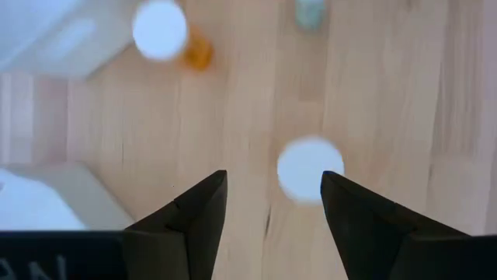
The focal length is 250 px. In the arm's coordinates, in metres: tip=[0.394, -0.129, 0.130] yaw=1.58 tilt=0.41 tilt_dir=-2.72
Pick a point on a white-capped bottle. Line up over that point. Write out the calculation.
White-capped bottle: pixel (309, 168)
Spot straight below the gripper: (282, 172)
Offset right in the picture ≈ 0.018 m
Offset up in the picture ≈ 0.003 m
Picture right, in the arm's axes = (cos(yaw), sin(yaw)) = (cos(1.58), sin(1.58)) = (-0.009, 1.000)
Picture up, in the arm's axes = (-sin(yaw), cos(yaw)) = (-1.000, -0.009)
Move = offset right × picture right + offset up × picture up = 0.018 × (-0.009, 1.000) + 0.003 × (-1.000, -0.009) = (-0.003, 0.018) m
New position = tip + move = (0.394, -0.129) + (-0.003, 0.018) = (0.391, -0.111) m
Distance to move = √((-0.003)² + 0.018²) = 0.018 m
Lined up to begin with (within 0.02 m)? 0.018 < 0.02, so yes
